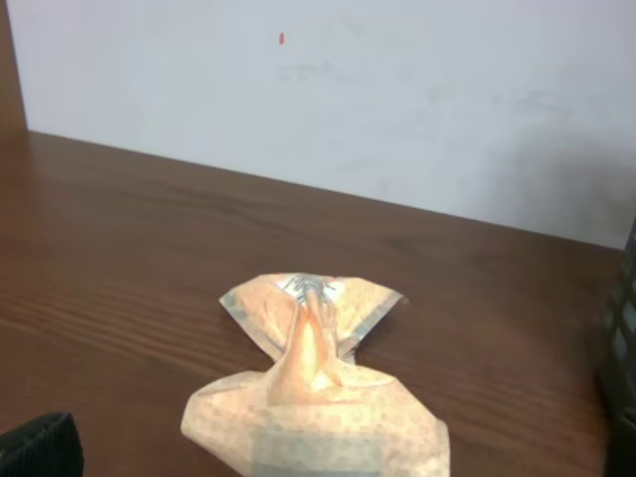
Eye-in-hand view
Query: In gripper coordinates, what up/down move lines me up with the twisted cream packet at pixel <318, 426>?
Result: 0.119 m down
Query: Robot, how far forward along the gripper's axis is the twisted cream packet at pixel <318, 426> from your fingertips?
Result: 0.128 m
